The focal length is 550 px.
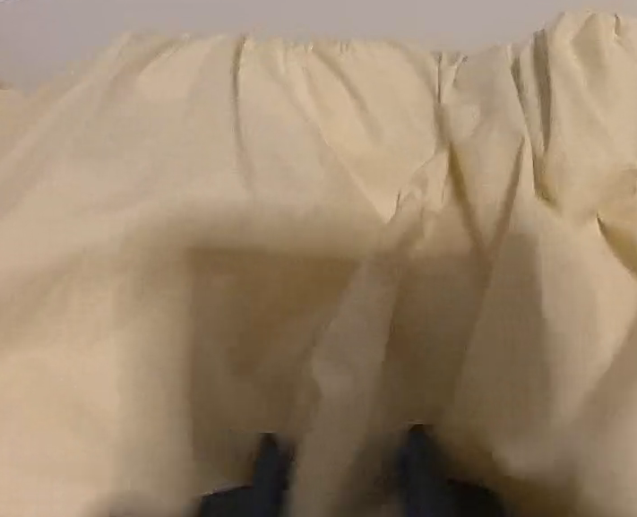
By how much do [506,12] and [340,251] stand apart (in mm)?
168

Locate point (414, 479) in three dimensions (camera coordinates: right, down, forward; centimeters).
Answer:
(1.8, 4.1, 9.6)

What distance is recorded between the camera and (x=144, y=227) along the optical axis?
0.158 meters

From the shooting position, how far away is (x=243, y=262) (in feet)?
0.518

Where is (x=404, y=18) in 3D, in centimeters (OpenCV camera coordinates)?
(4.2, -12.3, 25.9)

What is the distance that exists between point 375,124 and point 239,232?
0.063 meters

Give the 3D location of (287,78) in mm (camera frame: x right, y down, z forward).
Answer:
(-12, -66, 193)

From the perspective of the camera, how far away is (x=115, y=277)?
15.2cm

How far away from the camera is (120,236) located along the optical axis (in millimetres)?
156

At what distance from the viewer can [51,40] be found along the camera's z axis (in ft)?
1.012

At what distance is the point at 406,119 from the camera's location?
0.614ft

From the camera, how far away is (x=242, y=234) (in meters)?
0.160

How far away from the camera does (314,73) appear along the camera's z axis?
19.6 centimetres

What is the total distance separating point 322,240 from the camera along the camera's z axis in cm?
16.1
